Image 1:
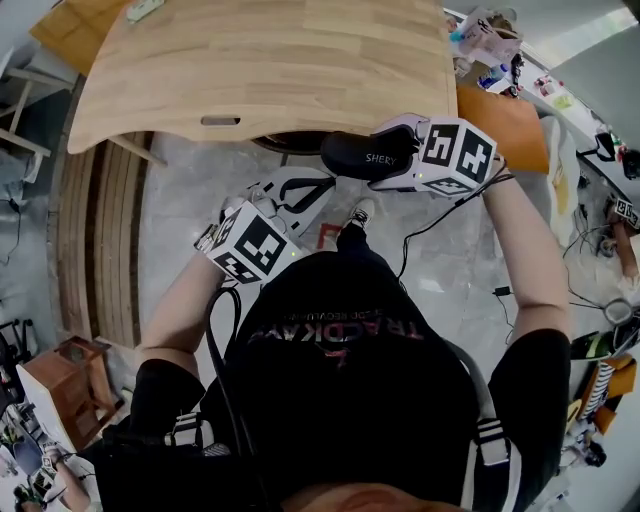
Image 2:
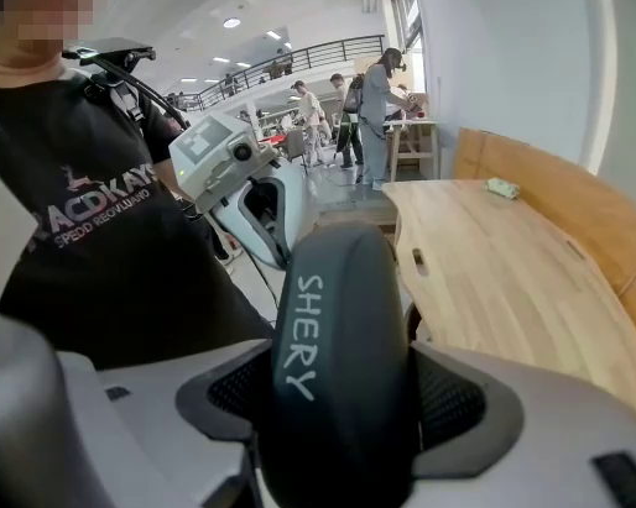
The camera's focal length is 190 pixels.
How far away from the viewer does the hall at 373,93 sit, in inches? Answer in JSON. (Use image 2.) {"answer_in": 54.0}
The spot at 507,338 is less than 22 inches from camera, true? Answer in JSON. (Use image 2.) {"answer": true}
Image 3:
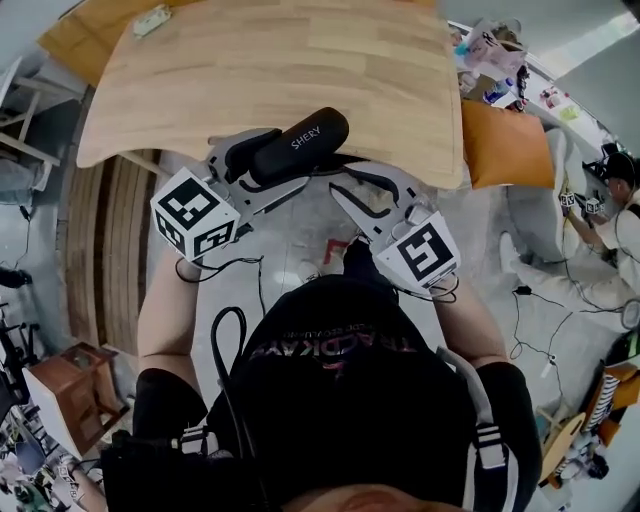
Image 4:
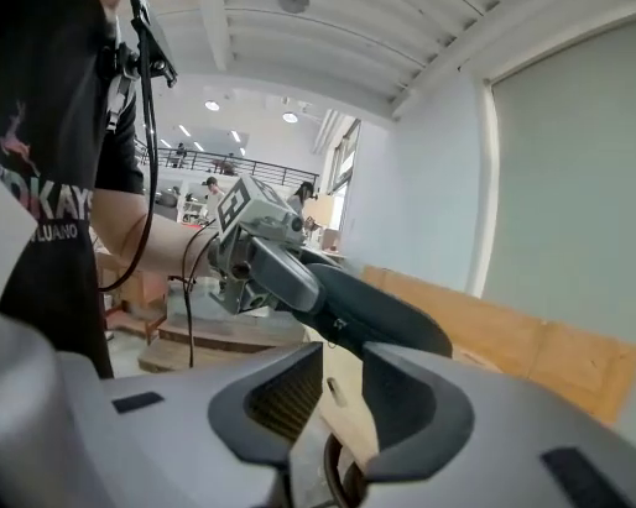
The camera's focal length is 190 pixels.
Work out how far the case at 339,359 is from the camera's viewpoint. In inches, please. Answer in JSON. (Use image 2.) {"answer_in": 3.1}
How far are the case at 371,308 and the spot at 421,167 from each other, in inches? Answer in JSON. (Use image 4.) {"answer_in": 66.1}
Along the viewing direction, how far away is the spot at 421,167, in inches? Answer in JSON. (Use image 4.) {"answer_in": 53.5}
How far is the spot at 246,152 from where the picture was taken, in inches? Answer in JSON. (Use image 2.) {"answer_in": 6.6}
